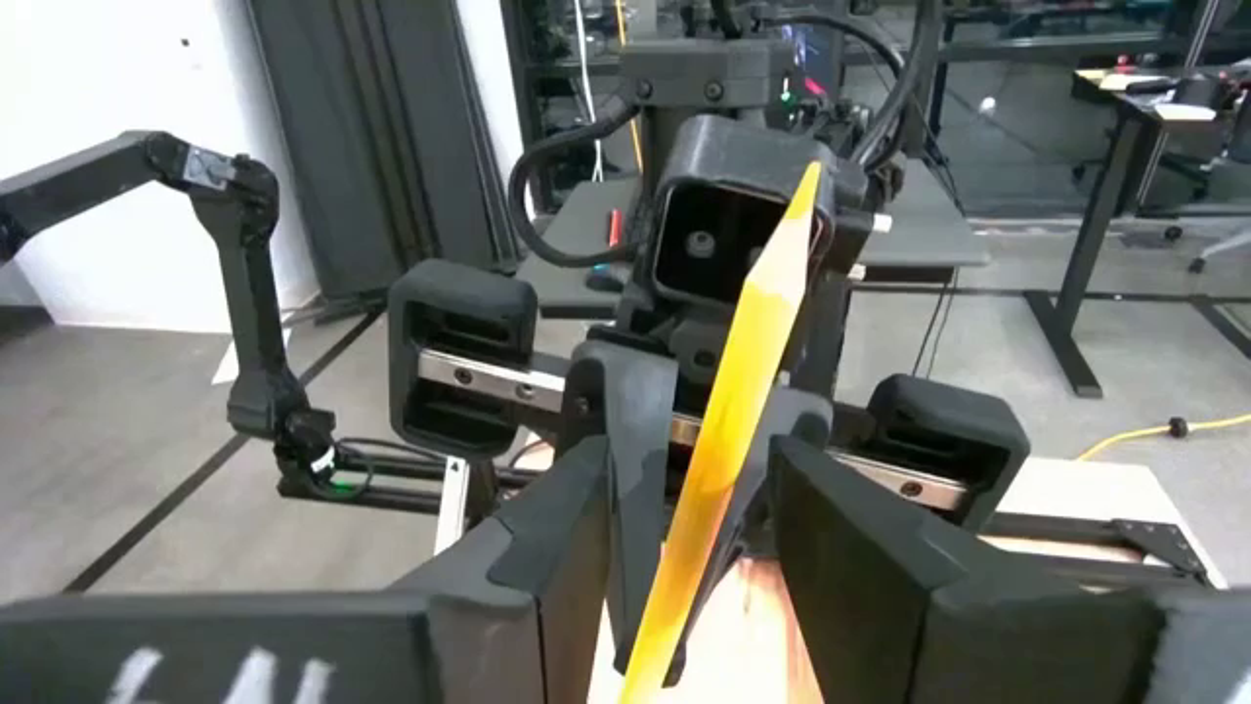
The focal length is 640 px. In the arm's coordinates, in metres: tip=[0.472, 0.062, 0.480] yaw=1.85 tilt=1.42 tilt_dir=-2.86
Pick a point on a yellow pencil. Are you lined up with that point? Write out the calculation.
Yellow pencil: at (775, 282)
Going straight down, the gripper lands at: (699, 459)
Gap right in the image: about 0.013 m
Gap up in the image: about 0.006 m
Image right, in the arm's axes = (cos(yaw), sin(yaw)) = (cos(1.85), sin(1.85)) = (-0.276, 0.961)
Image up, in the arm's axes = (-sin(yaw), cos(yaw)) = (-0.961, -0.276)
Move = gap right * image right + gap up * image up = 0.013 * (-0.276, 0.961) + 0.006 * (-0.961, -0.276) = (-0.009, 0.011) m
Goal = tip + move = (0.472, 0.062) + (-0.009, 0.011) = (0.463, 0.073) m
Length of the move = sqrt((-0.009)^2 + 0.011^2) = 0.014 m
Lined up (within 0.02 m)? 0.014 < 0.02, so yes
